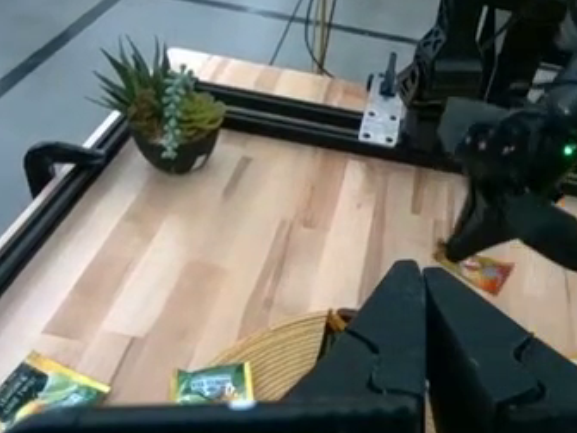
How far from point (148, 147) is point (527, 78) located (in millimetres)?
687

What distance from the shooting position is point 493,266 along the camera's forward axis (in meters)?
0.591

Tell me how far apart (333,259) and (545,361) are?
53.4 centimetres

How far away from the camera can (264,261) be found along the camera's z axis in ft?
1.943

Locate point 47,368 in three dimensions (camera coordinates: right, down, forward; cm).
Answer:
(-19.3, 12.3, 49.5)

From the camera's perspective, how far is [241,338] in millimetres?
523

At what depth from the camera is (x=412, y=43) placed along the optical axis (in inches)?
108.47

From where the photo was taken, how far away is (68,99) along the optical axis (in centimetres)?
230.6

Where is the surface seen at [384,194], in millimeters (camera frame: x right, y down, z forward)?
(119, -27, 677)

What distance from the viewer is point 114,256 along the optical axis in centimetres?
58.9

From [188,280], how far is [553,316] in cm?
37.3

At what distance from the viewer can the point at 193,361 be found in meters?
0.507

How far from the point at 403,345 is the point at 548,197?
1.260ft

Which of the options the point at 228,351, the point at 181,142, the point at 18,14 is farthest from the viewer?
the point at 18,14

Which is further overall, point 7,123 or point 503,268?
point 7,123

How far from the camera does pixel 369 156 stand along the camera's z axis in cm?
73.0

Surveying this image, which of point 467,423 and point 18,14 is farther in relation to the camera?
point 18,14

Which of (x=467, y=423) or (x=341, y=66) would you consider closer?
(x=467, y=423)

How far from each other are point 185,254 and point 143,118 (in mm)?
160

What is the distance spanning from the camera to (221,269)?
58.1 centimetres

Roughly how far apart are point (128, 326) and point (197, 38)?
7.832ft

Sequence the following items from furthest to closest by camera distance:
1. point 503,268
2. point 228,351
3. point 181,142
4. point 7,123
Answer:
point 7,123 → point 181,142 → point 503,268 → point 228,351

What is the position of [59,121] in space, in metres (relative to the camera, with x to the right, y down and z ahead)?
(-0.836, -0.354, 2.203)
